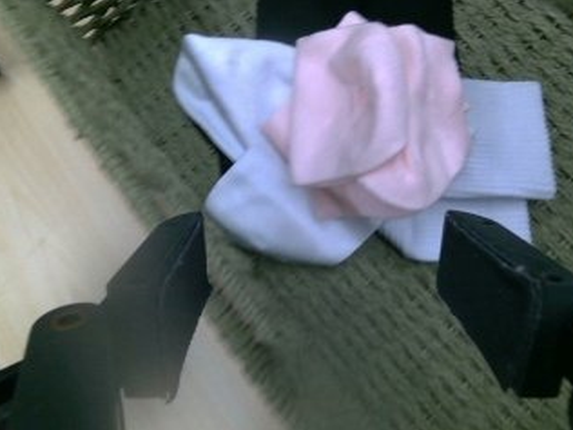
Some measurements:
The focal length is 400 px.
[request] What distance is the pink sock located at (x=379, y=113) from the camera at?
[reply] 183 millimeters
[request] Determine whether the spot at (x=372, y=253) is located at a distance greater than 100 millimeters from the camera.
[reply] yes
[request] Guess how far the spot at (x=60, y=276) is from the lens.
[reply] 259 millimeters
[request] Compute the norm of the vector from the pink sock located at (x=379, y=113) to the spot at (x=372, y=253).
[reply] 84 millimeters
[request] how far away is the spot at (x=338, y=44) from the camera in this shot
[reply] 199 millimeters
[request] Distance from the spot at (x=131, y=303) to the spot at (x=338, y=44)?
[reply] 174 millimeters
